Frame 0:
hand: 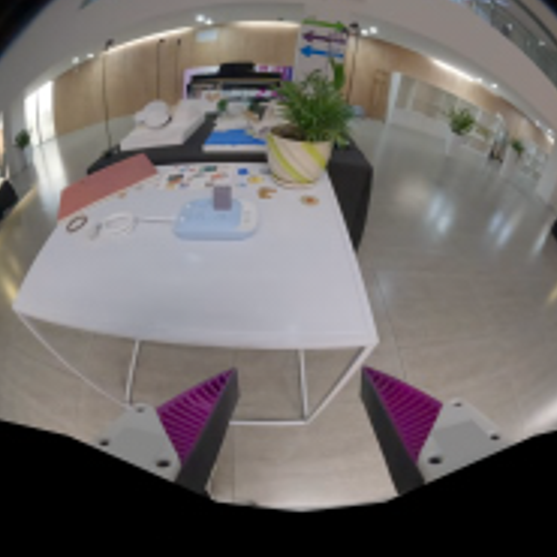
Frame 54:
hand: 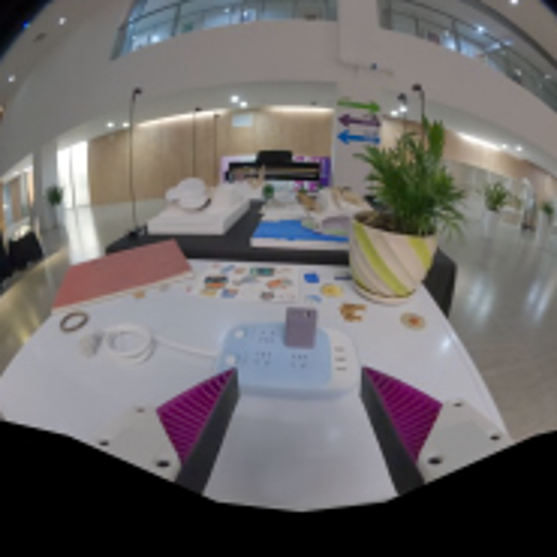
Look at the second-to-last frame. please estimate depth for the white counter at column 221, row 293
That's 0.44 m.
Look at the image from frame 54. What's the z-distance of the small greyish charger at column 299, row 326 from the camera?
I'd say 0.32 m.
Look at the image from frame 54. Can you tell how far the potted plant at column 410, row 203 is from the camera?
It's 0.39 m away.
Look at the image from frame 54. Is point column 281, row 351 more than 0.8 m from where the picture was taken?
no
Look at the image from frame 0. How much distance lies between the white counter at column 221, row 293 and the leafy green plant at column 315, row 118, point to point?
It comes to 0.45 m.
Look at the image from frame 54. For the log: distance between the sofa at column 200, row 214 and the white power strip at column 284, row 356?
Close to 0.81 m.
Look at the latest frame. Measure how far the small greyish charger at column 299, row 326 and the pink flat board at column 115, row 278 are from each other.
I'd say 0.48 m.
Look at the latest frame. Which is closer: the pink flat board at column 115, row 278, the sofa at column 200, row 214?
It's the pink flat board.
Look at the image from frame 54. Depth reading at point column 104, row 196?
That's 5.46 m.
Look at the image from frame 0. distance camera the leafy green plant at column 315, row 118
Roughly 0.53 m.
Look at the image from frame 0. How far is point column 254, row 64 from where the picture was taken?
It's roughly 2.93 m from the lens.
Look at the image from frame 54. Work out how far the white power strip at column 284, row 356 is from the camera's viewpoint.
Its depth is about 0.32 m.
